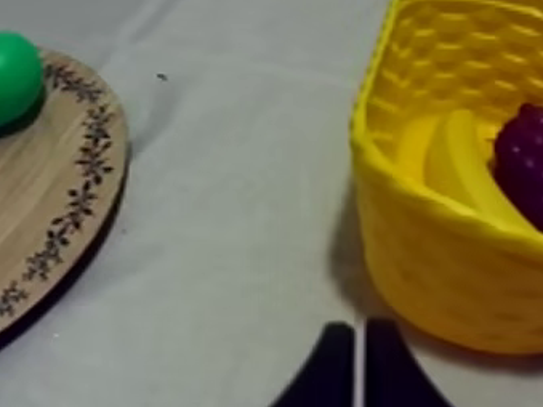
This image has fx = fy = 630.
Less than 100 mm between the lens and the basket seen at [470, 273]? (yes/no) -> No
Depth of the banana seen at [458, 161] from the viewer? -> About 356 mm
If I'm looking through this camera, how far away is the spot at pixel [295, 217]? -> About 366 mm
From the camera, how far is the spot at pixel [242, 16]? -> About 525 mm
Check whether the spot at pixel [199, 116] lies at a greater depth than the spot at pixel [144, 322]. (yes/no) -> Yes
